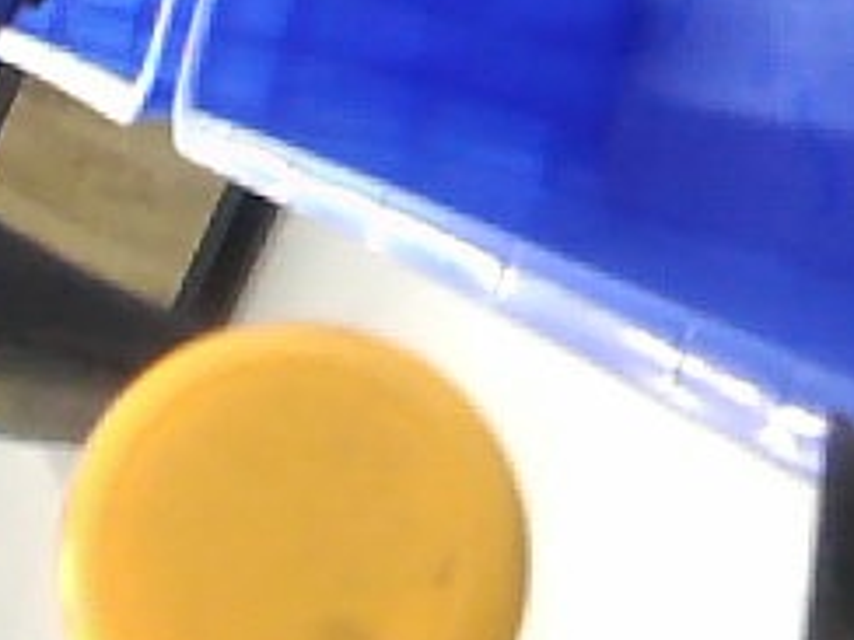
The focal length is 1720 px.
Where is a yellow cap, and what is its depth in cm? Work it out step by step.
Pixel: (299, 529)
Endpoints: (61, 566), (526, 566)
Size in the image = 526 - 61 = 465 px
Actual size ≈ 3.8 cm
Distance from the camera = focal length · actual size / size in the image = 1720 · 3.8 / 465 = 14.1 cm
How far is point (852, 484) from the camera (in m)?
0.11
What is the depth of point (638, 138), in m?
0.61
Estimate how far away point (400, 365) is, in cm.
14.7
